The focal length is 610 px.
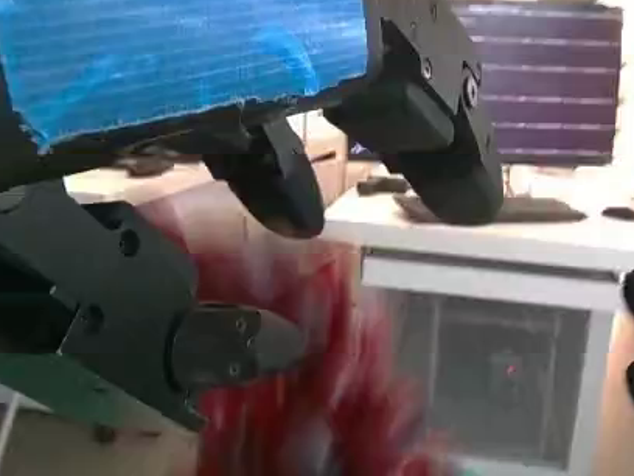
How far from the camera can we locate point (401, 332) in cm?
170.2

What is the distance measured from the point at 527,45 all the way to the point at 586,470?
1.136 metres

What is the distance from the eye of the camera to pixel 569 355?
61.70 inches

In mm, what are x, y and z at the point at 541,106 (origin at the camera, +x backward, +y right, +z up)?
(-1343, 515, 301)

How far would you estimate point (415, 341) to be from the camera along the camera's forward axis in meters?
1.703

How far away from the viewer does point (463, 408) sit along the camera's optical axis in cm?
172.2

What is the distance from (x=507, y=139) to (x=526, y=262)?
0.305 meters

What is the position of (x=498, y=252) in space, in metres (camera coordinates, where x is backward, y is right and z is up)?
(-1.242, 0.377, -0.031)

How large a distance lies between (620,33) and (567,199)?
0.430 metres

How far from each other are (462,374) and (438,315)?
18.8cm

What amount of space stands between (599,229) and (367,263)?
1.744ft

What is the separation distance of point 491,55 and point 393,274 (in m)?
0.544

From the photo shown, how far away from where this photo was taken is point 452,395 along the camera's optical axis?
1721mm

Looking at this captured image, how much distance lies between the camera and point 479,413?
1715 mm

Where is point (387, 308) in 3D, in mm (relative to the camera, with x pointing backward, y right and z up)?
(-1689, 198, -194)

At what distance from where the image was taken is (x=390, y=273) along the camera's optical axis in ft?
4.273

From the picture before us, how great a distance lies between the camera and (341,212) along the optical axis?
1.331 metres

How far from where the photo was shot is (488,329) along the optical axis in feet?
5.406
